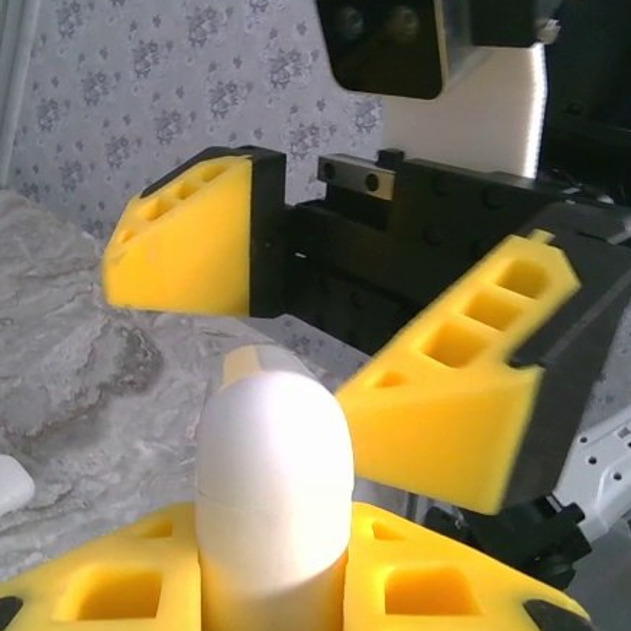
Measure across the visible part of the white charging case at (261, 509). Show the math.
Real size ≈ 2.0 cm
Endpoints: (196, 509), (350, 509)
Size in pixels = 350 - 196 = 154 px
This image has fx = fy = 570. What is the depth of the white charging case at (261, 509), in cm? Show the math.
Distance = focal length * real size / size in pixels = 570 * 2.0 / 154 = 7.4 cm
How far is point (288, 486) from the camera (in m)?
0.07
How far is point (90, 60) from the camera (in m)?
0.75
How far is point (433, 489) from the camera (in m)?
0.11
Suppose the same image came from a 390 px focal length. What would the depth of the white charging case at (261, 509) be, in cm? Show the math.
Distance = focal length * real size / size in pixels = 390 * 2.0 / 154 = 5.1 cm
